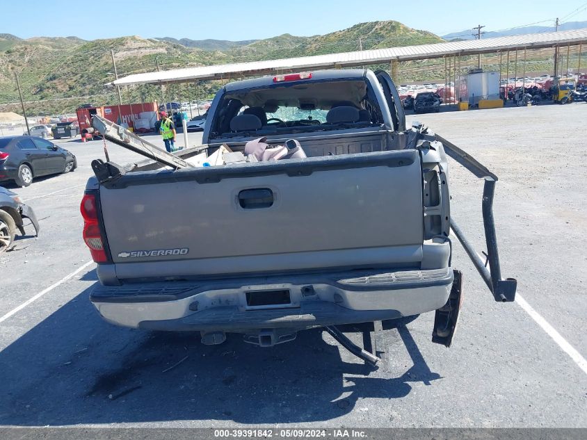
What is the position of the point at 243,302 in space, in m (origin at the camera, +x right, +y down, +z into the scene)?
(-0.33, 0.54, 3.37)

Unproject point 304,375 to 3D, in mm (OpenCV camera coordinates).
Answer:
(83, 1193, 3918)

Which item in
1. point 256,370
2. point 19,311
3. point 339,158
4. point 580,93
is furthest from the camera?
point 580,93

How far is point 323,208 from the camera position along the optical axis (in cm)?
327

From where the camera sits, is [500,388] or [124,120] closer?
[500,388]

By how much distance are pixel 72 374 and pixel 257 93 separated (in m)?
3.61

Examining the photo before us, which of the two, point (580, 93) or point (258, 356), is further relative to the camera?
point (580, 93)

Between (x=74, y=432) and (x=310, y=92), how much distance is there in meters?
4.38

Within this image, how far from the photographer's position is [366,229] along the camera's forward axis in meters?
3.28

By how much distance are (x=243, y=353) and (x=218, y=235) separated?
4.67 ft

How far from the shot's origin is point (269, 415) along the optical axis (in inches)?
136

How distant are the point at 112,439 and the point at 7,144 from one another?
561 inches

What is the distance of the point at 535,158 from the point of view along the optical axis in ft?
43.1

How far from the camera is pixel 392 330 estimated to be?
4.57 meters

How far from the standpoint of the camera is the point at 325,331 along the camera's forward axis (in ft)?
15.3

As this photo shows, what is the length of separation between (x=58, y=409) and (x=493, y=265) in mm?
3259

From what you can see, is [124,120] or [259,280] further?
[124,120]

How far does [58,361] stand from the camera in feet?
14.5

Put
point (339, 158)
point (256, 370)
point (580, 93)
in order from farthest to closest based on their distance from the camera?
point (580, 93) > point (256, 370) > point (339, 158)

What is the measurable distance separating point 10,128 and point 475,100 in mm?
42875

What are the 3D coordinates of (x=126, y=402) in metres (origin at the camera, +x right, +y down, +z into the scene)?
(-1.21, 1.32, 3.72)

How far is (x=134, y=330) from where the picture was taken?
488 centimetres

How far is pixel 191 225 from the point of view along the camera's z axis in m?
3.36
